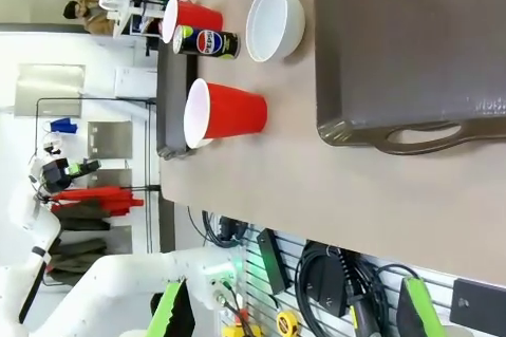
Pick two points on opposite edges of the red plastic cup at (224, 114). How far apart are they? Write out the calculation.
Real size ≈ 13.3 cm
Edges: (185, 114), (266, 114)
Apparent size = 266 − 185 = 81 px
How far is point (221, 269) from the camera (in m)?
1.01
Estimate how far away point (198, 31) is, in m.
0.63
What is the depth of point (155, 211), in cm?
409.0
